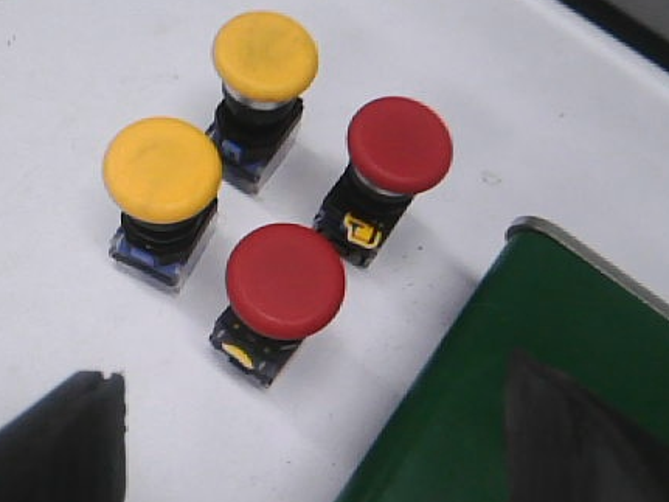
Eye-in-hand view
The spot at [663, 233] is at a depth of 35.9 cm.
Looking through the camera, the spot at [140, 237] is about 27.1 cm away.
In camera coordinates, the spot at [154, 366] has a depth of 29.3 cm.
